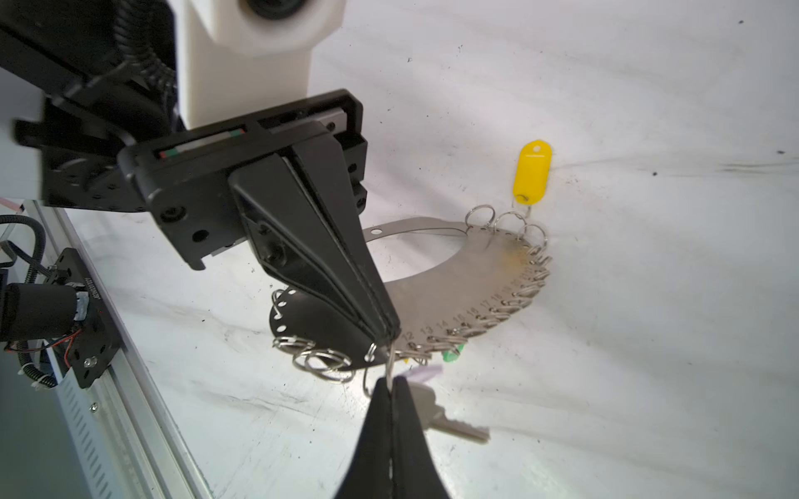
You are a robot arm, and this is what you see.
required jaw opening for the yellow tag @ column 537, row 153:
2 centimetres
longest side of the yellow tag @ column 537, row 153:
5 centimetres
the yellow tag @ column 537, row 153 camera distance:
22 centimetres
